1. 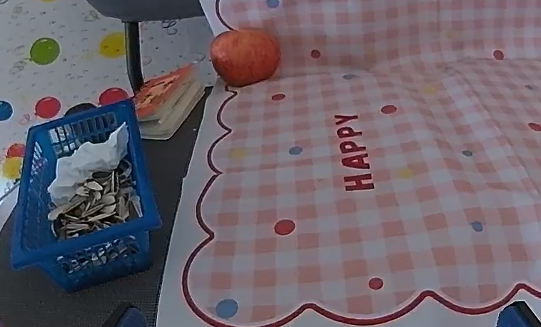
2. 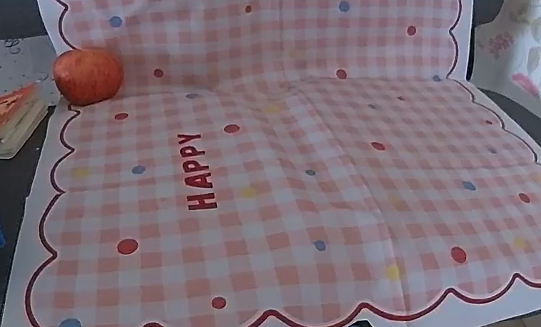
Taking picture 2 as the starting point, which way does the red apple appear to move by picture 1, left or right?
right
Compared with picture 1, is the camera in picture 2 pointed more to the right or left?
right
